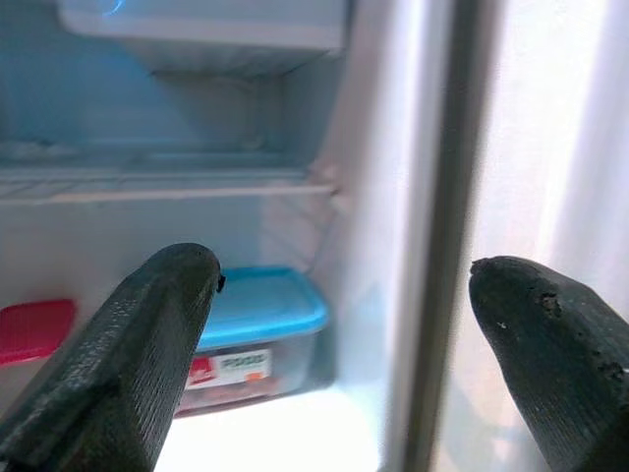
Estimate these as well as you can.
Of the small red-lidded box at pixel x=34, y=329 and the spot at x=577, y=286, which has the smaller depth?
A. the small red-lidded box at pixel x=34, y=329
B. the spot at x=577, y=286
B. the spot at x=577, y=286
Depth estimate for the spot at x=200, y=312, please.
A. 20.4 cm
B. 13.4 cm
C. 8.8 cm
C. 8.8 cm
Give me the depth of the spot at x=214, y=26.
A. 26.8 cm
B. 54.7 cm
A. 26.8 cm
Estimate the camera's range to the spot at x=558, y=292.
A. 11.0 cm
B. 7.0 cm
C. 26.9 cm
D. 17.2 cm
B. 7.0 cm
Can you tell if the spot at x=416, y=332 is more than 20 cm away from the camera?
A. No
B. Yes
B. Yes
